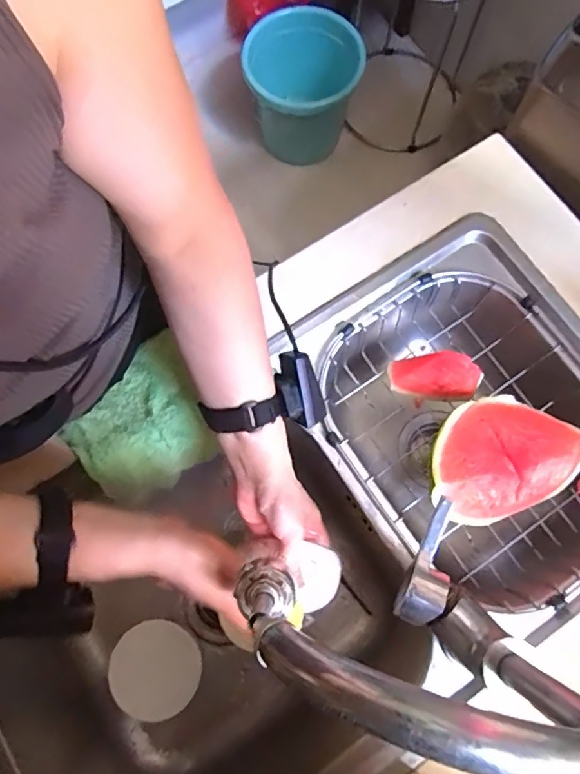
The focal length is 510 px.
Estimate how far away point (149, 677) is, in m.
0.613
